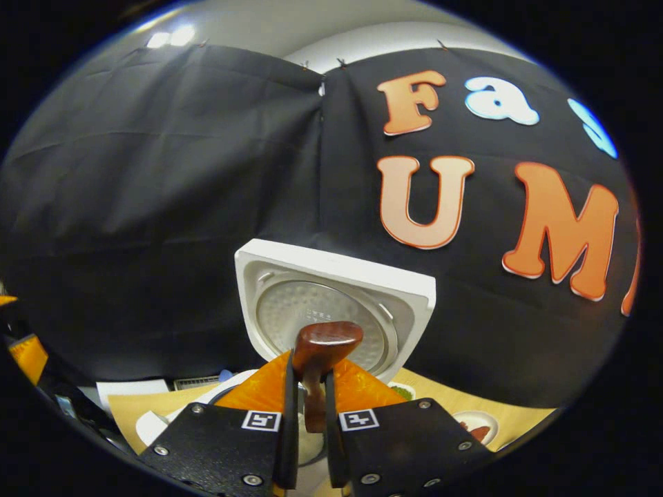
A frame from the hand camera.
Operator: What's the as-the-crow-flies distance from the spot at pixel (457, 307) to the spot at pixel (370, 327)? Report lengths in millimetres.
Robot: 421 millimetres
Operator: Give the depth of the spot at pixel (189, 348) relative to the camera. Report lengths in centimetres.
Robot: 75.2 centimetres
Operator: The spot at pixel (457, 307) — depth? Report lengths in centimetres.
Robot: 51.0 centimetres
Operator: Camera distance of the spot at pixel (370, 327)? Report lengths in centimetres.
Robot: 22.8 centimetres
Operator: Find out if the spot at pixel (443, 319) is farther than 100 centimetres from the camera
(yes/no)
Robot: no
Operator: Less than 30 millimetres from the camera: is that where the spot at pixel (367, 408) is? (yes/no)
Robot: no
